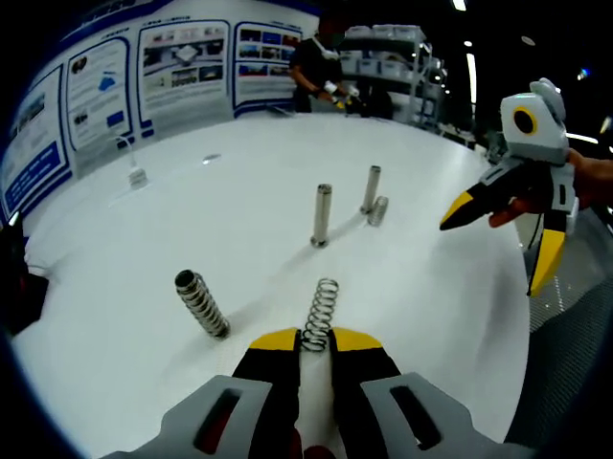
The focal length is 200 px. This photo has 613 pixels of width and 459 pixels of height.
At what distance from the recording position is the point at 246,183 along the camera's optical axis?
28.3 centimetres

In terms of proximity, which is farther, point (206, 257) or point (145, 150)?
point (145, 150)

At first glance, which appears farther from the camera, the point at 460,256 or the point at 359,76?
the point at 359,76

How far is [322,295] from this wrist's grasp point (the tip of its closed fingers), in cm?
3.2

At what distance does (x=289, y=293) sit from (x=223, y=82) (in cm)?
227.1

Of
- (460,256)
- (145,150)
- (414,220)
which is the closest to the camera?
(460,256)

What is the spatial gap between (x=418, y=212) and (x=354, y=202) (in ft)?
0.294

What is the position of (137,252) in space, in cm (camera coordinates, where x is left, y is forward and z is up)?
(18.6, 16.0, -2.0)

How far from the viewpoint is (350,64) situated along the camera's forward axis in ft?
6.328

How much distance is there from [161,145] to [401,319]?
0.856m

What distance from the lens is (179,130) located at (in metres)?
0.718

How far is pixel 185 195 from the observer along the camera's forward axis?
0.253 metres

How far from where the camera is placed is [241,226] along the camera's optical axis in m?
0.204

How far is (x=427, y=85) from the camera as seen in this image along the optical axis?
2.045m

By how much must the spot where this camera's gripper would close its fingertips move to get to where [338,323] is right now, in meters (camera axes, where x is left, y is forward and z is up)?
(-0.016, 0.012, -0.002)

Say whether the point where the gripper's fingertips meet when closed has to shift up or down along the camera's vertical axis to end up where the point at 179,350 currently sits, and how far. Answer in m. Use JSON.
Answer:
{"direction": "down", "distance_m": 0.019}

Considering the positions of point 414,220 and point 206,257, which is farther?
point 414,220

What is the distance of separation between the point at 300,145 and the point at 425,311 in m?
0.437

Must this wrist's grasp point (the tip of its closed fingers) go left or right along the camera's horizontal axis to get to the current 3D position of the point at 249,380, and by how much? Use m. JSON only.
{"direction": "left", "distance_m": 0.024}

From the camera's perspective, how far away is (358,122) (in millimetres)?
934

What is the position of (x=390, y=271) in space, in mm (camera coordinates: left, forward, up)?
(-70, 166, -32)

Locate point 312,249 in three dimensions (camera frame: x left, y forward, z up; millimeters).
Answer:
(-3, 183, -13)

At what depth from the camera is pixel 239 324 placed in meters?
0.122

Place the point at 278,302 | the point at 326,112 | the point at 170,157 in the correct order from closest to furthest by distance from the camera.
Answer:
the point at 278,302, the point at 170,157, the point at 326,112

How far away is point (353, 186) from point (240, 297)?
0.223m

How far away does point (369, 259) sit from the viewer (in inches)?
6.94

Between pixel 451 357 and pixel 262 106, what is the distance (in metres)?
2.568
